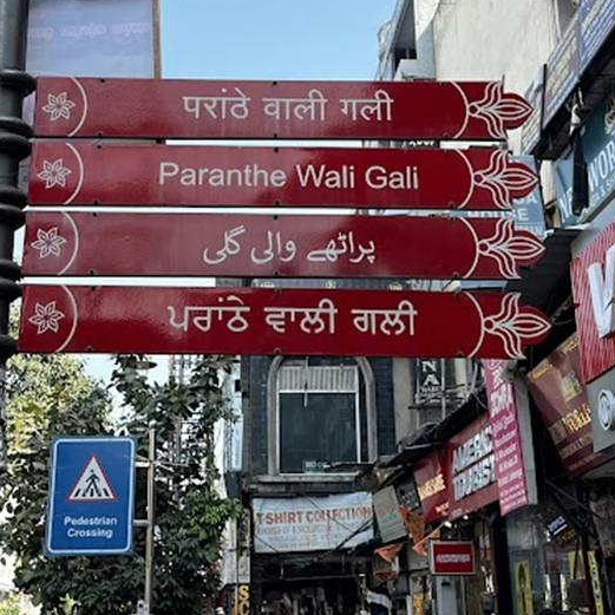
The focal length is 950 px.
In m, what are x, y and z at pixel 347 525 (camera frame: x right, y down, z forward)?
(1.04, 5.65, 24.61)

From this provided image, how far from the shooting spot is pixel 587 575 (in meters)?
12.5

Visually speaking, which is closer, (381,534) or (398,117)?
(398,117)

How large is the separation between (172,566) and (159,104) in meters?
9.19

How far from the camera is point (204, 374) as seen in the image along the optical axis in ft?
43.0

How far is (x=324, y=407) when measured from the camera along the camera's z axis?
91.4 feet

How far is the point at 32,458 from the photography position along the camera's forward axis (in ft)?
46.4

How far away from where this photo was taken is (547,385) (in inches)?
460

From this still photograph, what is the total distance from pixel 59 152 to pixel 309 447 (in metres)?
23.6

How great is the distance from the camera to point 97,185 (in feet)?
14.6

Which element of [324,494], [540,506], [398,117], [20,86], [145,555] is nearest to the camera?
[20,86]

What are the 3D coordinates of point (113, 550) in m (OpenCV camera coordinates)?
(-1.50, 1.89, 7.40)

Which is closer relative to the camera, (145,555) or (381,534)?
(145,555)

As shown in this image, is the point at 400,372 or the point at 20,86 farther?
the point at 400,372

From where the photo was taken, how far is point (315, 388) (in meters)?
28.0

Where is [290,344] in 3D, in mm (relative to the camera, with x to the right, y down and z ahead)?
(-75, 167, 4334)

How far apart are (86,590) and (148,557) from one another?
9.00 feet

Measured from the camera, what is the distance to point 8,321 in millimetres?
3788

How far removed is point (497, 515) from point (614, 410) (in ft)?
25.8

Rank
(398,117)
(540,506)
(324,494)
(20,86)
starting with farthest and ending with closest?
(324,494) > (540,506) > (398,117) > (20,86)

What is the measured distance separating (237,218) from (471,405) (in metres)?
10.5

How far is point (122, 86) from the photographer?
455cm

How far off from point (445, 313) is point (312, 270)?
26.6 inches
